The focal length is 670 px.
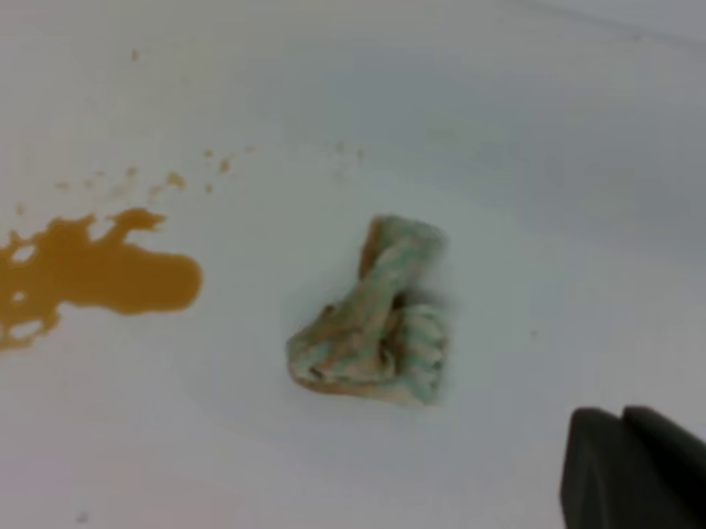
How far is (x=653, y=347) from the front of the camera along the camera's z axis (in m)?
0.346

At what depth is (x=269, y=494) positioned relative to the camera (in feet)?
1.110

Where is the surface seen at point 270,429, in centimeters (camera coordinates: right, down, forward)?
(-3.7, 7.6, 35.0)

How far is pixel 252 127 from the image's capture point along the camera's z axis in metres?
0.416

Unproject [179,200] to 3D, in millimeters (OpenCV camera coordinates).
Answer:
(-97, -50, 403)

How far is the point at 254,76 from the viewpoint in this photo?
0.429m

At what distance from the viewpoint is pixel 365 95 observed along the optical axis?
1.366 feet

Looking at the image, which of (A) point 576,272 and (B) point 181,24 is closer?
(A) point 576,272

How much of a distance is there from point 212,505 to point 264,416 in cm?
5.0

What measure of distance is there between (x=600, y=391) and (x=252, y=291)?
19.2 cm

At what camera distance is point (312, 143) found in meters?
0.408

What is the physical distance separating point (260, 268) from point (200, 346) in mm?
55

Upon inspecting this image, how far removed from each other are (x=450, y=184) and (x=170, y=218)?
166 mm

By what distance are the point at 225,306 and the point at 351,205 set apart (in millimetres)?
93

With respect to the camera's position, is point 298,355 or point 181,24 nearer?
point 298,355

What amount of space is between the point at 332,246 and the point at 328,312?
0.048m

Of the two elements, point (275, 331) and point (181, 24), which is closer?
point (275, 331)

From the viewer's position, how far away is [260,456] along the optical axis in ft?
1.132

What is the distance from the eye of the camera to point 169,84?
43.3 centimetres

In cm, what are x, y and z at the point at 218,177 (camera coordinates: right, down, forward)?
(-7.4, -6.4, 40.6)

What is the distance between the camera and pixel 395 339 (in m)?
0.357
